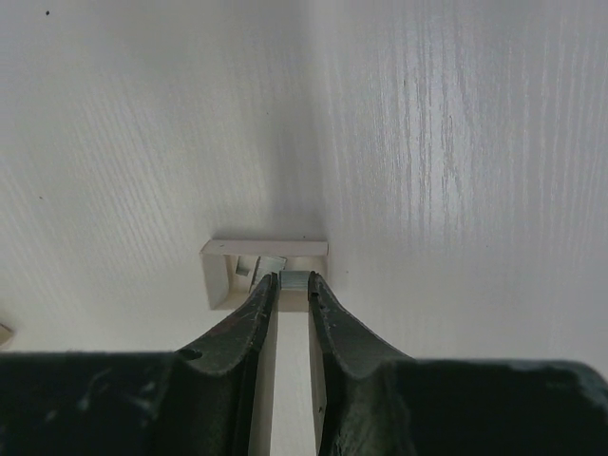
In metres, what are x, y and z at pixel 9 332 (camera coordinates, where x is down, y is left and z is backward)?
(0.054, 0.158, -0.197)

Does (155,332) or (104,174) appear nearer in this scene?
(104,174)

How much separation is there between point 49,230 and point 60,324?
0.183 ft

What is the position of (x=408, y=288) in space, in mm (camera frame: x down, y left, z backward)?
(26, -48, -170)

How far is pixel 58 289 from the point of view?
18.5cm

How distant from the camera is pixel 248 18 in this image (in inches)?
5.11

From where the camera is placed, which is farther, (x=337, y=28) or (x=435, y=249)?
(x=435, y=249)

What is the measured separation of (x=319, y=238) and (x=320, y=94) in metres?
0.060

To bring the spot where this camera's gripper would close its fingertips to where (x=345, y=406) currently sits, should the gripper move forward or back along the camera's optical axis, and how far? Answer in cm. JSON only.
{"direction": "back", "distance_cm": 10.0}

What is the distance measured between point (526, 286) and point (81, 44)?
0.207 metres

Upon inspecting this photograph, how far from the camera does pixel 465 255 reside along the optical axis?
161 mm

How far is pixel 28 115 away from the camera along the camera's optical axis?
150mm

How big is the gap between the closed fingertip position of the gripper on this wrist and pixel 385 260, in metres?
0.043

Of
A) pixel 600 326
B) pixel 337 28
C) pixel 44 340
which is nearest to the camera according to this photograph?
pixel 337 28

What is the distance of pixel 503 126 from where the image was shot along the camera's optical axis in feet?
0.453

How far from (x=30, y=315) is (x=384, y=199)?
0.624ft

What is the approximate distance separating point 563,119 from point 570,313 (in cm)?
9.0

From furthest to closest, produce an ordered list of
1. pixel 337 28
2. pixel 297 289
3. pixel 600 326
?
1. pixel 600 326
2. pixel 297 289
3. pixel 337 28

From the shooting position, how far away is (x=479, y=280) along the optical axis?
165 millimetres

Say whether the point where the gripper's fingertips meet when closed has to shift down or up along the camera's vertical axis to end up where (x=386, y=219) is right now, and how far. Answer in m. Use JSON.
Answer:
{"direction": "up", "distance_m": 0.025}

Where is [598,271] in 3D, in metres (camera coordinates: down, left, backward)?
(0.017, -0.128, -0.159)

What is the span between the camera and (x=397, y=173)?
14.8 cm

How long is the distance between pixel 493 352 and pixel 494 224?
0.070 meters

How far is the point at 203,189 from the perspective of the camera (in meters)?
0.157

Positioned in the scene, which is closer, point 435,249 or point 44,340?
point 435,249

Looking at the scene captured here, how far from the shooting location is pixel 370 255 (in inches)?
6.46

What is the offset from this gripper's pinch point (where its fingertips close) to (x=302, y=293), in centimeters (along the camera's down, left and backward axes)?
(0.5, -0.3, -0.1)
